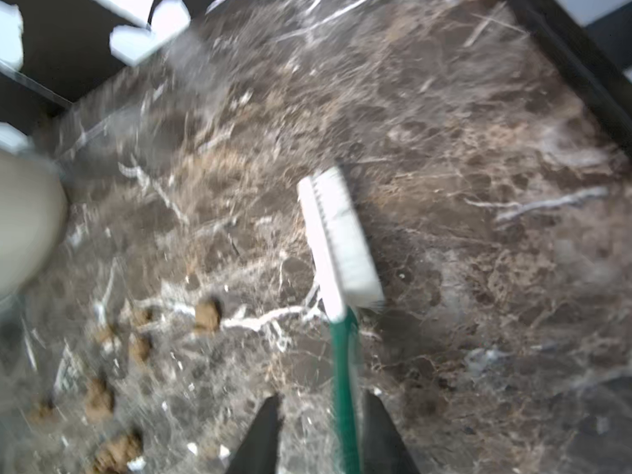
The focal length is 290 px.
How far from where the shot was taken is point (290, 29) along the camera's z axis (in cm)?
28.4

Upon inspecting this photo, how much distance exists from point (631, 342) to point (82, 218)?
49.1 cm

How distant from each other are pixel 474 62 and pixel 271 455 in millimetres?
227

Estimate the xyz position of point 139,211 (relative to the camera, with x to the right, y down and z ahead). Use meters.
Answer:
(-0.190, -0.025, 0.309)

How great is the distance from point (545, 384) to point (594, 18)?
161 mm

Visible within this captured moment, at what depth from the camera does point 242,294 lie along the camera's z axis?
216 mm

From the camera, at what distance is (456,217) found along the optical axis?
16.3cm

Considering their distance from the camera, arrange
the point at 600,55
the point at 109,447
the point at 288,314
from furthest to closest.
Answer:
the point at 109,447, the point at 288,314, the point at 600,55

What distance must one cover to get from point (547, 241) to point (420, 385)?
93 millimetres

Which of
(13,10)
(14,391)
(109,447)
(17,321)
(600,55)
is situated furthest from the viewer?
(13,10)

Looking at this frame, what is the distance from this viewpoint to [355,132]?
21.4 centimetres

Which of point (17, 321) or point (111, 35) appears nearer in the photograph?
point (17, 321)

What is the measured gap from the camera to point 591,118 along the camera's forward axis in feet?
0.483

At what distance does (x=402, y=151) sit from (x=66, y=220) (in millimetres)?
426

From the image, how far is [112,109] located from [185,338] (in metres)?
0.355

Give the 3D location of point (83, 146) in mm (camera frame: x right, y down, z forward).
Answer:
(-336, -122, 418)

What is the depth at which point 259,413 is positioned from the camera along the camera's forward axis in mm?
177

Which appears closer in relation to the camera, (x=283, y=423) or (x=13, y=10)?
(x=283, y=423)

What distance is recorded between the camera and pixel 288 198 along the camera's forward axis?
22.3cm

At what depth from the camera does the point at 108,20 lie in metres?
0.411

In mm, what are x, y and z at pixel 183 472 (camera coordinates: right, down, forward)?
(-91, 152, 193)

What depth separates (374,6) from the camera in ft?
0.798

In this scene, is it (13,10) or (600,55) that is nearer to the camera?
(600,55)
